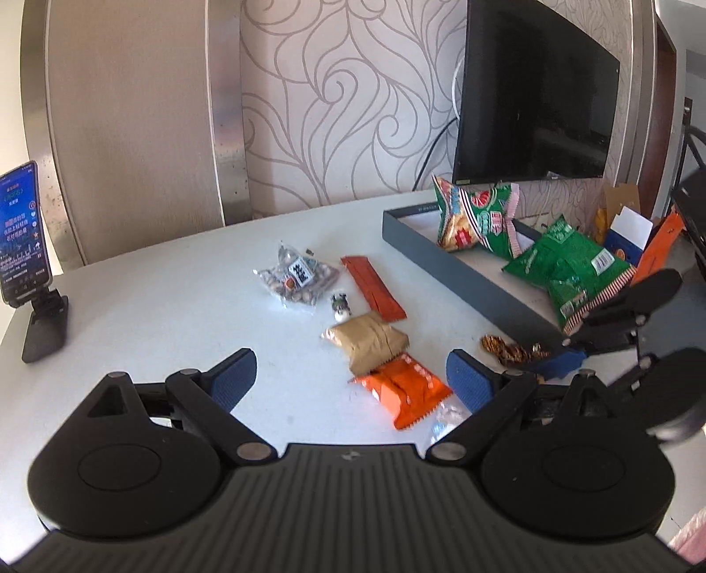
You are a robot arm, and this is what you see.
Question: How far back from the lens is the spot at pixel (533, 215) (centimeters)? Use a full sentence.
Answer: The camera's distance to the spot at pixel (533, 215) comes out to 105.3 cm.

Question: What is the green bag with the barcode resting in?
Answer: The shallow grey box

Question: Are the camera and the spot at pixel (567, 401) separated by more than 13 cm?
Answer: No.

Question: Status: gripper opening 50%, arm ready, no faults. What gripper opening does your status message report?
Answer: 50%

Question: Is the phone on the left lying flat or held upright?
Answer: The phone is held upright on a stand.

Question: So how much further back is the spot at pixel (535, 155) than the table at (176, 308), then (centimeters)? Use a full sentence.
Answer: Seen from the camera, the spot at pixel (535, 155) lies further off than the table at (176, 308) by about 47.3 cm.

Question: Give the depth of the spot at pixel (366, 492) relative to the camera. Answer in centimeters. Use a full sentence.
Answer: Measured from the camera, the spot at pixel (366, 492) is 4.6 cm away.

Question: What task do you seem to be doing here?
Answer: Sorting snack packets from the table into a container.

